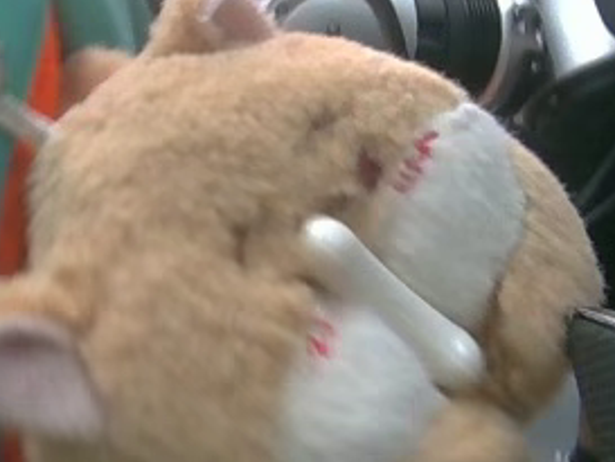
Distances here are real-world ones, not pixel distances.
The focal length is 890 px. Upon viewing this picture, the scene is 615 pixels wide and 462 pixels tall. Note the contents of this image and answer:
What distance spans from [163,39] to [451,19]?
0.266m

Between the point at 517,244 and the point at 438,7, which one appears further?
the point at 438,7

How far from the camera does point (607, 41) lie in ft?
1.235

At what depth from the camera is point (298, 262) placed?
96 millimetres

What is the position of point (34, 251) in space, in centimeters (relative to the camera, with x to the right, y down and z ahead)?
(-3.1, 0.2, 9.9)

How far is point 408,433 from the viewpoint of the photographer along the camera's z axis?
97mm

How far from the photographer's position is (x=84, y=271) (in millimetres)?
92

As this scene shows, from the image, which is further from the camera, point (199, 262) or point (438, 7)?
point (438, 7)

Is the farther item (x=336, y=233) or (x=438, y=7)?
(x=438, y=7)

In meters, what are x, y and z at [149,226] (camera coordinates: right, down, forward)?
(-0.017, 0.000, 0.093)

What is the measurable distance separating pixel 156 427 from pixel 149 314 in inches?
0.44

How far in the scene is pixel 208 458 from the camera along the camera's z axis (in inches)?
3.37

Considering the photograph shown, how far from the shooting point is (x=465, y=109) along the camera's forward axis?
0.113m

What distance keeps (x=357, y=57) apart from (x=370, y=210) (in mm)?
20

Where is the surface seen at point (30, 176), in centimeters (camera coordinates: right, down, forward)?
(-3.5, -0.7, 10.8)

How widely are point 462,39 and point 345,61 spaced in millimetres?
271

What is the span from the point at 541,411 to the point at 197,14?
0.208ft

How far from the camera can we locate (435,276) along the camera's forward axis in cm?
10.4

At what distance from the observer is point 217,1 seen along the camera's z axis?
114 millimetres

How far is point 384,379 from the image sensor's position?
9.5 centimetres

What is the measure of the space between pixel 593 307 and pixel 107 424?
5.9cm
